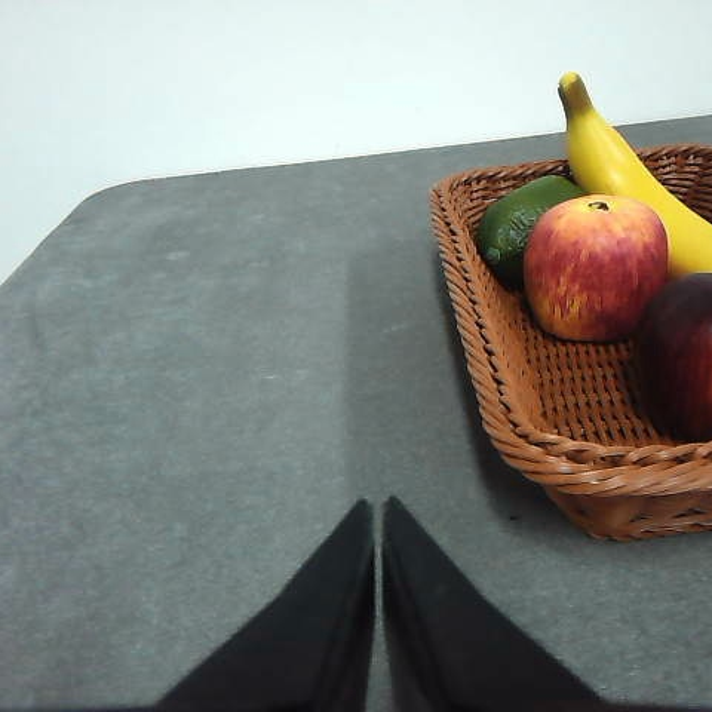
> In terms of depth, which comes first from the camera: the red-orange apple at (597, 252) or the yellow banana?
the red-orange apple
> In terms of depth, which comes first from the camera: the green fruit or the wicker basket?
the wicker basket
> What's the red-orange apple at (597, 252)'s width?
6.7 cm
